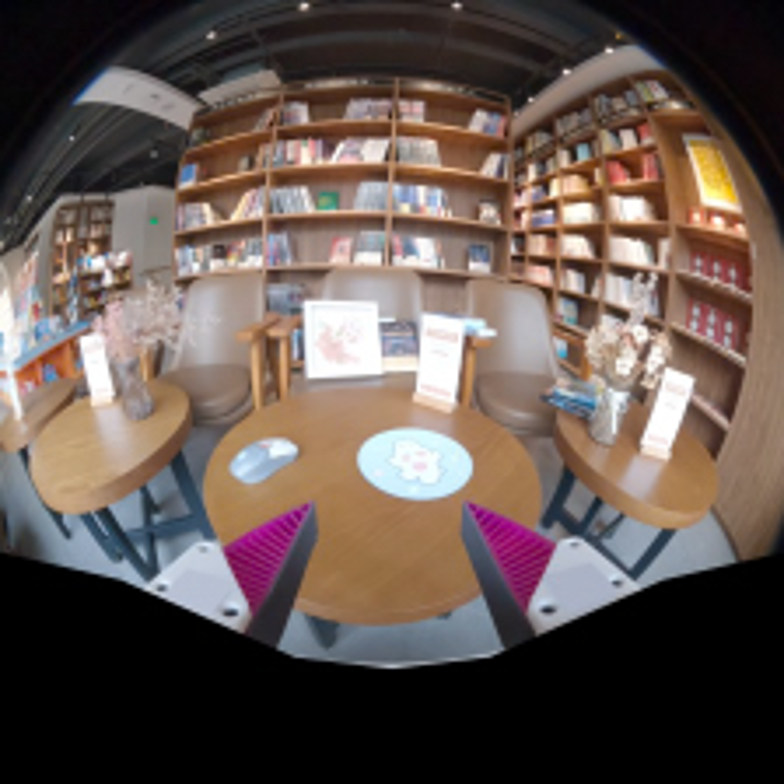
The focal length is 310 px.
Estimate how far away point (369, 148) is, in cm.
157.9
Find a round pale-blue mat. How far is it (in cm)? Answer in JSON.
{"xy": [414, 470], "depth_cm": 50.2}
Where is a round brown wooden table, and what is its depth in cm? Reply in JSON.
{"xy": [334, 414], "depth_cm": 66.5}
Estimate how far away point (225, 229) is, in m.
1.895
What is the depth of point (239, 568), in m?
0.085
